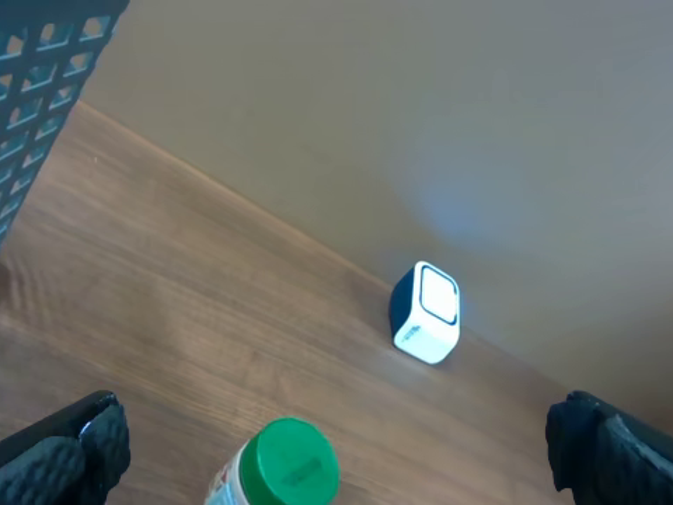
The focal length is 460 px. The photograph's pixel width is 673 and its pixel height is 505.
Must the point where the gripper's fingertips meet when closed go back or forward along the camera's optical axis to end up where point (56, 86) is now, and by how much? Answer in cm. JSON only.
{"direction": "forward", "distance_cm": 15.1}

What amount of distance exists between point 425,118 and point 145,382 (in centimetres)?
46.5

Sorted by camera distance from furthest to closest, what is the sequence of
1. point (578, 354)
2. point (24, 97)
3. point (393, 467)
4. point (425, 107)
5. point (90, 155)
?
point (578, 354)
point (425, 107)
point (90, 155)
point (393, 467)
point (24, 97)

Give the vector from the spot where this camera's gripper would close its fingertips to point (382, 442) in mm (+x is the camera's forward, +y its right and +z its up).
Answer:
(388, 48, -169)

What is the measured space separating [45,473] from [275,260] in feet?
1.792

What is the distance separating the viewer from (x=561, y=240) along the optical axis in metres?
0.705

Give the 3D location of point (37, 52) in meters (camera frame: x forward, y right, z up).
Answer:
(0.207, -0.136, 0.091)

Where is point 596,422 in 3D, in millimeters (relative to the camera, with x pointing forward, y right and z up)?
(81, 48, -31)

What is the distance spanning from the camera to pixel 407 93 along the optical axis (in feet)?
1.957

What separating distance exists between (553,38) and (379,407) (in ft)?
1.618

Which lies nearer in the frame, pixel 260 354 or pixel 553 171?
pixel 260 354

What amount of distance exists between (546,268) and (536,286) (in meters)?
0.038

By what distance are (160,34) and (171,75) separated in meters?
0.049

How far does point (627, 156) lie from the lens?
62.8cm

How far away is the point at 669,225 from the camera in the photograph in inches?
26.90

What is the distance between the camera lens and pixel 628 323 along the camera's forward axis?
790 mm

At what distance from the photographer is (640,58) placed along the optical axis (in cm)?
56.0

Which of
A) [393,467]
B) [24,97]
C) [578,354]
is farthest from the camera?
[578,354]

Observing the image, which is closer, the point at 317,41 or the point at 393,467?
the point at 393,467

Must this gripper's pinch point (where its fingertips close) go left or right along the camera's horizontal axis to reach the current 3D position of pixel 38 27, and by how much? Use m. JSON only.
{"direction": "left", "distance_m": 0.128}

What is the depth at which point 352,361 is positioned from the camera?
1.823ft

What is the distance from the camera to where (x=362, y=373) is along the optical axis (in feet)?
1.799

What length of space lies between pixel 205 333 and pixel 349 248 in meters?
0.326

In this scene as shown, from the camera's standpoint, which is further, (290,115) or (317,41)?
(290,115)

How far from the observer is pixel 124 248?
470mm

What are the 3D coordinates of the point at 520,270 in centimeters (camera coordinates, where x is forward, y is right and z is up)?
(73.7, 30.1, -2.9)

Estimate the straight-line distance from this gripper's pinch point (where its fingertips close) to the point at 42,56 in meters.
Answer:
0.221
